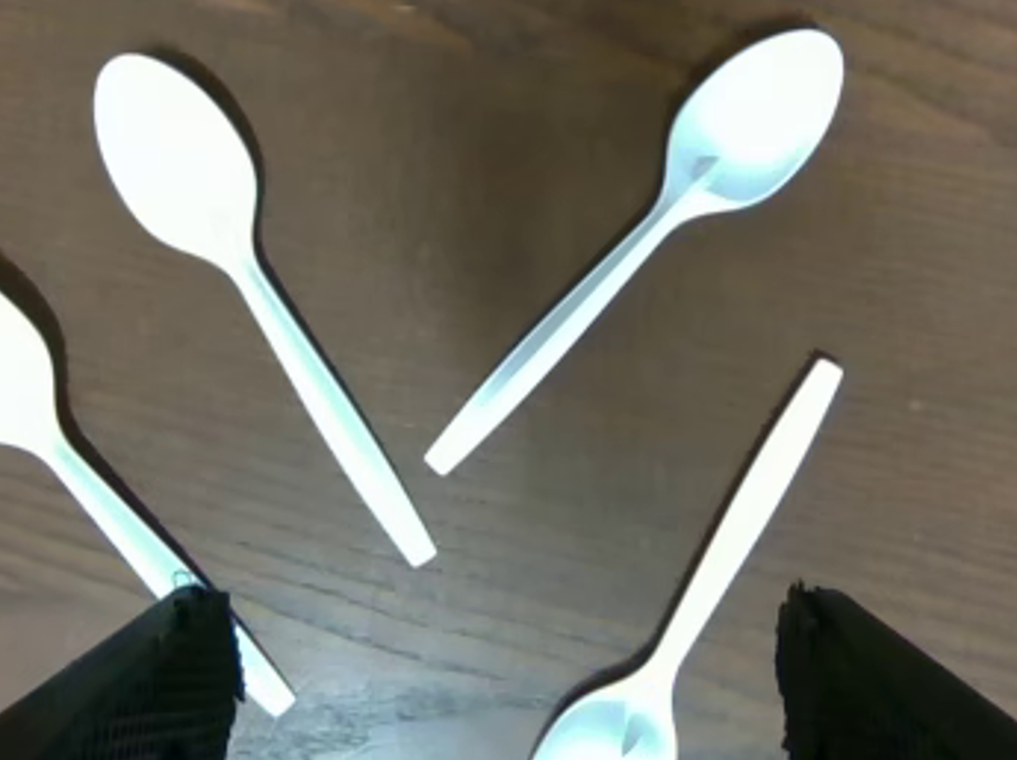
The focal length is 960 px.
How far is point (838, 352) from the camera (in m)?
0.283
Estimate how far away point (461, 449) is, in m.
0.278
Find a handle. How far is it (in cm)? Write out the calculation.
Pixel: (322, 393)
Edges: (244, 267), (424, 561)
Span in pixels = sqrt((424 - 244)^2 + (561 - 267)^2) = 345 px
Physical span: about 10.0 cm
Depth = focal length * physical span / span in pixels = 960 * 10.0 / 345 = 27.8 cm
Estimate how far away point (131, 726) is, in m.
0.072
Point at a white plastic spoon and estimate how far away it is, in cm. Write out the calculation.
Pixel: (178, 163)
Edges: (117, 56), (401, 552)
Span in pixels = sqrt((401 - 117)^2 + (552 - 56)^2) = 572 px
Physical span: about 16.4 cm
Depth = focal length * physical span / span in pixels = 960 * 16.4 / 572 = 27.5 cm
